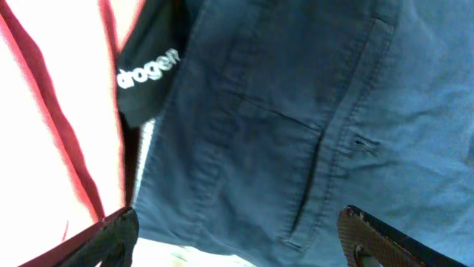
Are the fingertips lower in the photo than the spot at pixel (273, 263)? no
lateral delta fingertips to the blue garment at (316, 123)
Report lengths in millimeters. 57mm right
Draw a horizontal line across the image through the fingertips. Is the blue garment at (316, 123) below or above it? above
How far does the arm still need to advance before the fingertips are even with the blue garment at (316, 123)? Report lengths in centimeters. about 9.1cm
